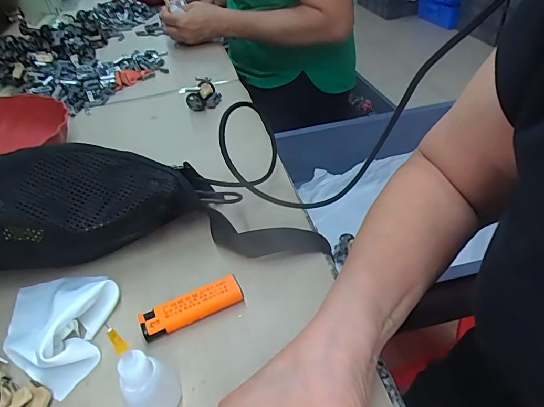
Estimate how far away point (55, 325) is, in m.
0.31
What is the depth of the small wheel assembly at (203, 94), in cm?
62.5
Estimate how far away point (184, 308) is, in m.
0.31
